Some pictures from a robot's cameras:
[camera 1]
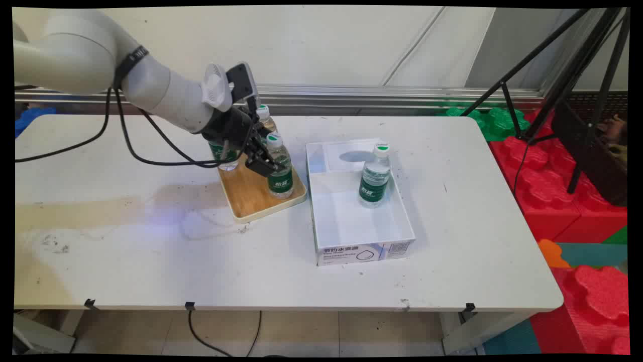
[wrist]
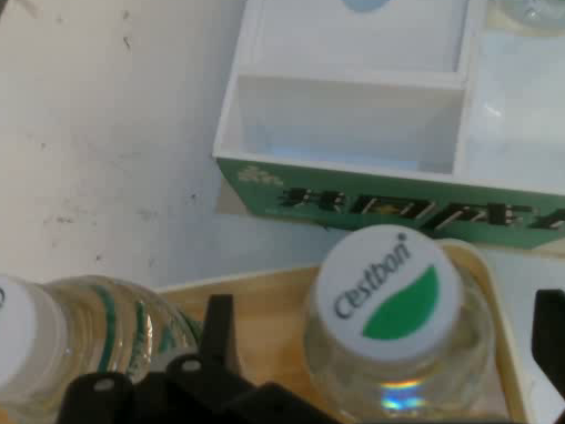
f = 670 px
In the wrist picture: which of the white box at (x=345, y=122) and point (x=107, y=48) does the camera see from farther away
point (x=107, y=48)
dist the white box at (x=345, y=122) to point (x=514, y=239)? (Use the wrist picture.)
97mm
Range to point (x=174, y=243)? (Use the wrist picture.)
380mm
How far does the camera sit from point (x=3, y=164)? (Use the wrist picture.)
421mm
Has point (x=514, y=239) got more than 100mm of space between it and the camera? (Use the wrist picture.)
yes
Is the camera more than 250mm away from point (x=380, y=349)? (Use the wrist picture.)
no
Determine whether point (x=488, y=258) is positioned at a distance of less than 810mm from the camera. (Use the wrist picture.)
yes
